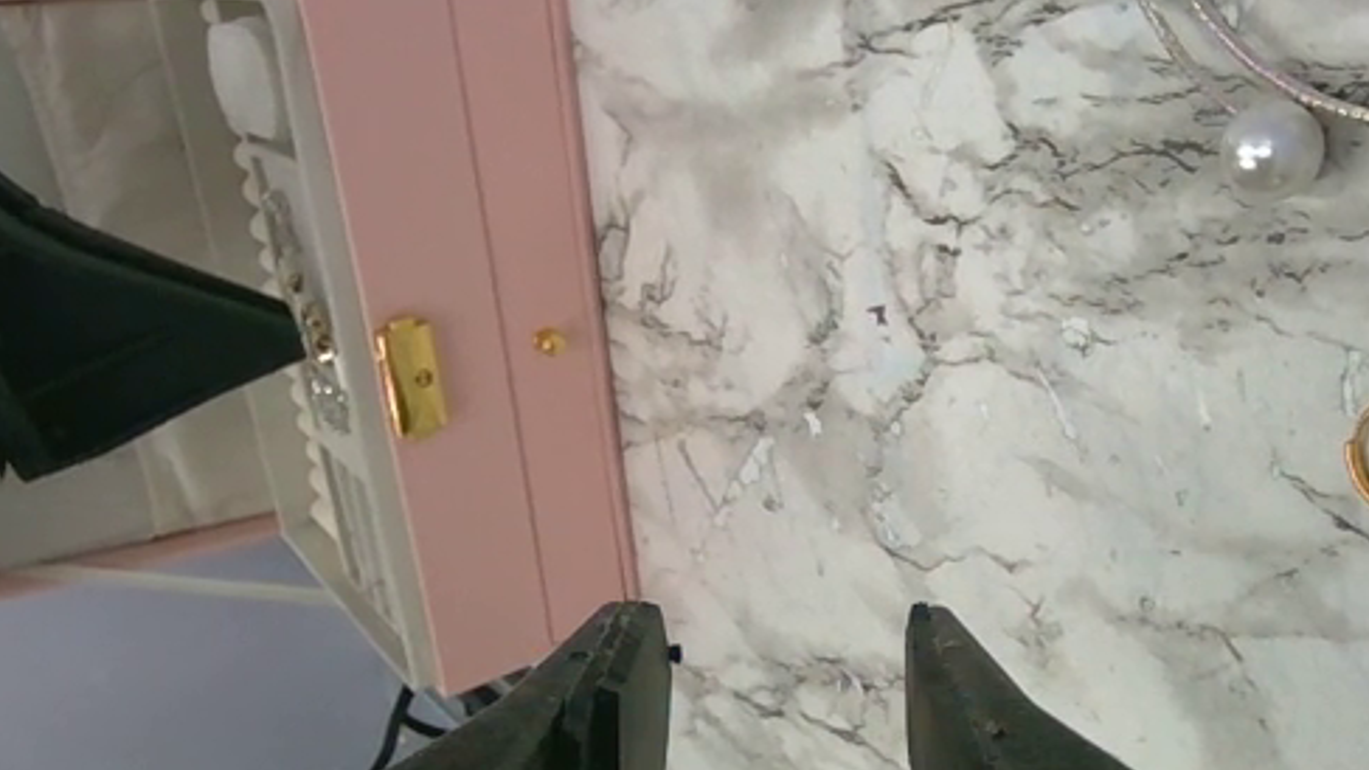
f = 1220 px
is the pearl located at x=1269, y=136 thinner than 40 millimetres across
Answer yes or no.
Yes
